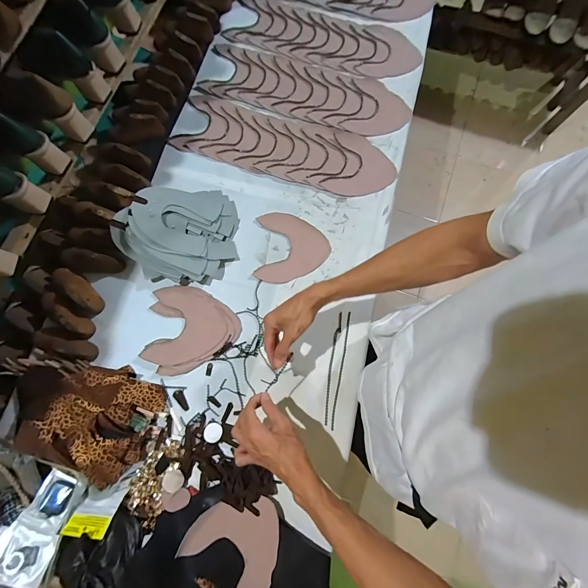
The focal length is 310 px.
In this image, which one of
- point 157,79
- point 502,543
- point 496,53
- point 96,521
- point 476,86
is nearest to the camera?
point 502,543

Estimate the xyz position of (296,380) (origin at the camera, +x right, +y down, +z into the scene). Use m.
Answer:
(0.005, 0.177, 0.632)

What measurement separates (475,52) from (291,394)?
1.85 metres

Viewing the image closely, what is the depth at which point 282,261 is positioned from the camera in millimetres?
697

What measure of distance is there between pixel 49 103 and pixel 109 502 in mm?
727

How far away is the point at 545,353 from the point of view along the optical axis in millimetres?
209

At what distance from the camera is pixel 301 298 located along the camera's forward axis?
507mm

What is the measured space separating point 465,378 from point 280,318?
290mm

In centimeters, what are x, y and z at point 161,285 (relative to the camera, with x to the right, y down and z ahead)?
(-29.3, -2.0, 68.0)

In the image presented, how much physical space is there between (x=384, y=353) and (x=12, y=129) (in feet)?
2.51

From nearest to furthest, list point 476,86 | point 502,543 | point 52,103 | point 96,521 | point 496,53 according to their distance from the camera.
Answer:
point 502,543, point 96,521, point 52,103, point 496,53, point 476,86

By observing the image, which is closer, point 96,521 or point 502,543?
point 502,543

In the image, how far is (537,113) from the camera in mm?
1727

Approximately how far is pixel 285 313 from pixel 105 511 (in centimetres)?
44.5

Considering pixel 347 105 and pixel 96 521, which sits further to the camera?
pixel 347 105

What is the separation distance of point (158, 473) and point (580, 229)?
0.69m

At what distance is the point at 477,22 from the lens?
1.33 metres

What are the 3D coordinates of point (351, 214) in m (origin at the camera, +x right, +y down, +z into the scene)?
(0.134, -0.186, 0.723)

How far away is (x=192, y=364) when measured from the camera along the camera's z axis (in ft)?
2.11

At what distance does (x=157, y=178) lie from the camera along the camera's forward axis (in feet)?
2.42

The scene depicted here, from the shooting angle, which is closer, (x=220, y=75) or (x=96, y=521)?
(x=96, y=521)

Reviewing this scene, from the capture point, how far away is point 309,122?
0.78m

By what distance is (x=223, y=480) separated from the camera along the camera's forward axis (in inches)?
22.66
